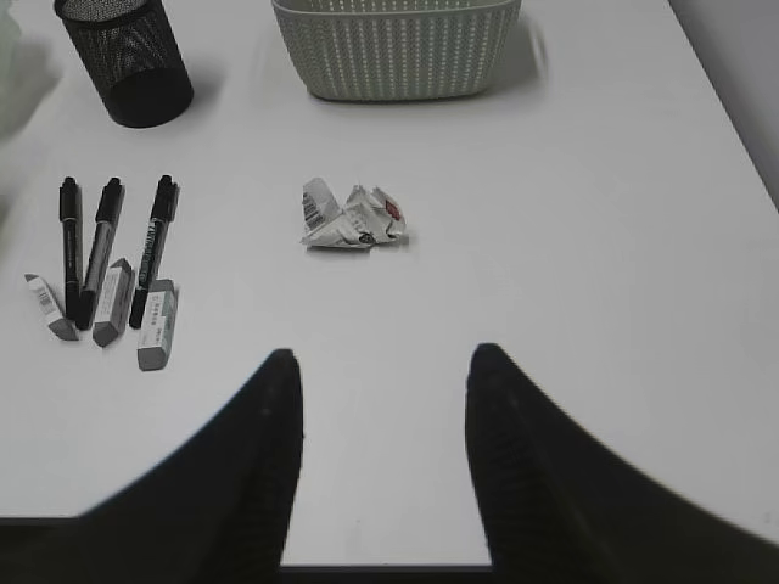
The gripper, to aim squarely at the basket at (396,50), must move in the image up.
